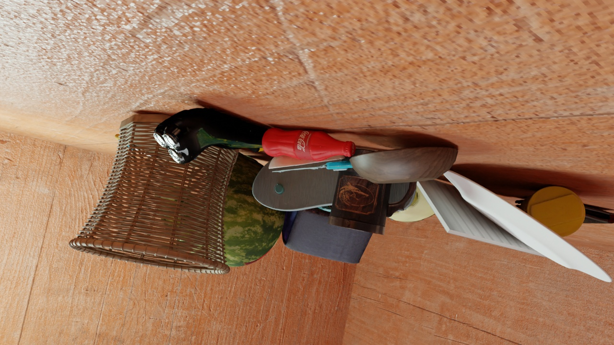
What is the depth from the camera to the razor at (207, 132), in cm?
52.8
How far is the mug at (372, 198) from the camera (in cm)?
61.7
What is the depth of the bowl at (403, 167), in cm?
48.5
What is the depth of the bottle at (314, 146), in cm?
52.4
